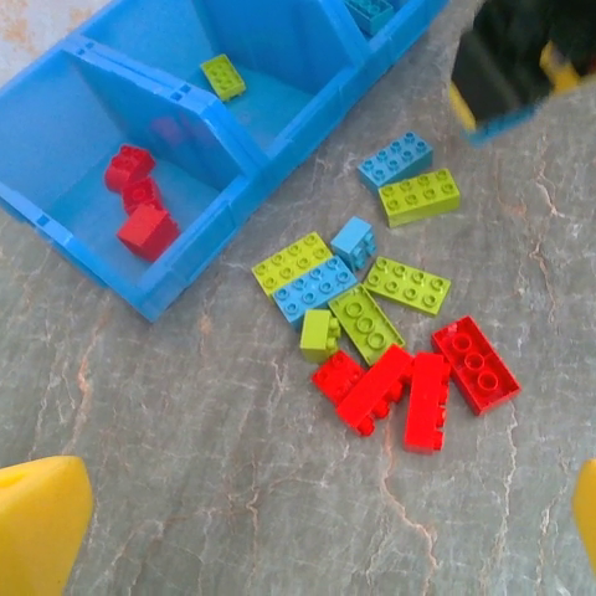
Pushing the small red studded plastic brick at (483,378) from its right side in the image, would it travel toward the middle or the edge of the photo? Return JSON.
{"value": "the middle"}
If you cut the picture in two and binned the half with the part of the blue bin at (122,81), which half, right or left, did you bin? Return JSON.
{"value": "left"}
